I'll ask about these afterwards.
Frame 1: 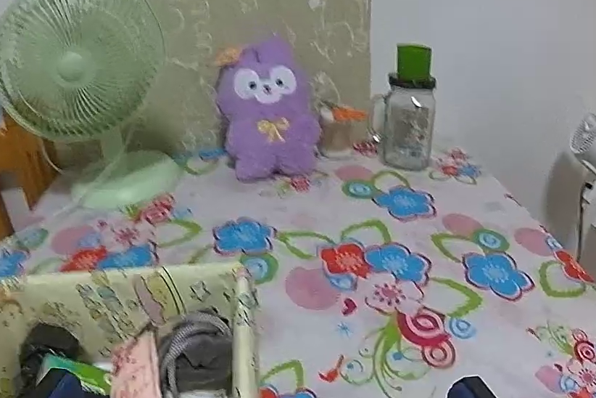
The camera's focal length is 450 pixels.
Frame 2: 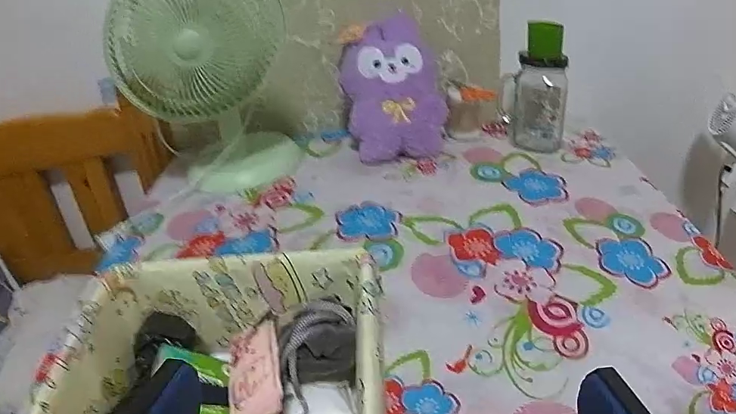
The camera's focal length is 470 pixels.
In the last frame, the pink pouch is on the left.
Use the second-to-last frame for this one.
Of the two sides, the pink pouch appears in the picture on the left.
